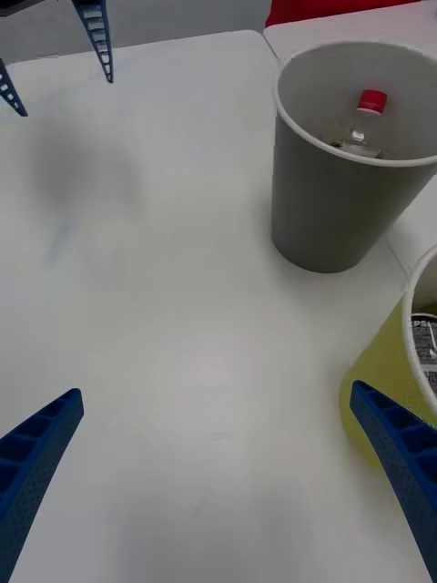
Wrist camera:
From the viewpoint of this photo, pixel (257, 291) is fifty-one centimetres away.
Of the two, pixel (347, 167) and pixel (168, 212), the farther is pixel (168, 212).
Between pixel (194, 307) and pixel (238, 115), the nearer to the camera turns out to be pixel (194, 307).
Measured point to point, pixel (379, 194) and pixel (194, 307) are twenty-seven centimetres apart.
The segment joining pixel (168, 212) and pixel (347, 167) has a length of thirty-two centimetres.
Seen from the camera, pixel (197, 54) lies at a depth of seventy-nine centimetres.
Pixel (379, 194) appears at a camera distance of thirty-five centimetres.
